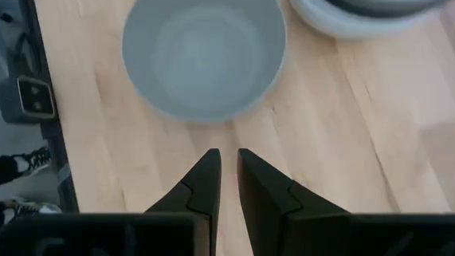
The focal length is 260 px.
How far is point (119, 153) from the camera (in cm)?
29.7
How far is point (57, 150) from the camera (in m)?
0.310
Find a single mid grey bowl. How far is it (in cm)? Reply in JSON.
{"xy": [203, 45], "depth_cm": 29.9}
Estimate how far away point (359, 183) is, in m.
0.259
